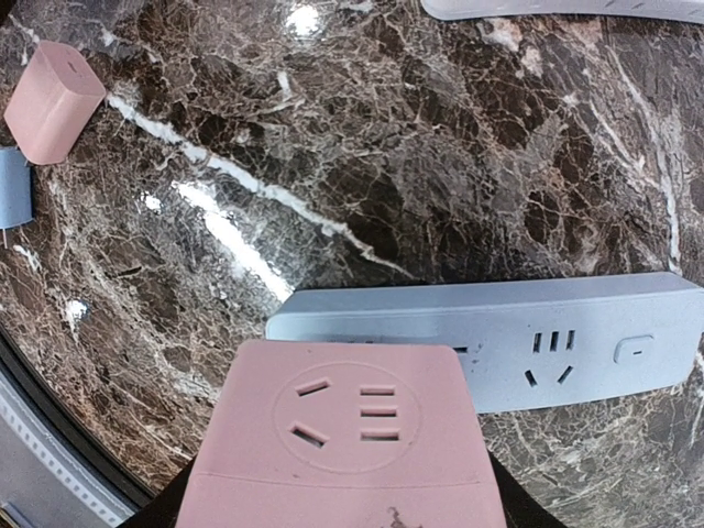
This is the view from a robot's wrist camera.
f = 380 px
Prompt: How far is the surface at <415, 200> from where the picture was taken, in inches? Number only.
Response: 5.3

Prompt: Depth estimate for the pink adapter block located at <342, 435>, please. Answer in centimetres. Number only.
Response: 6.9

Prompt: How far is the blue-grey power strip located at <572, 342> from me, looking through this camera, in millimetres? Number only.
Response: 111

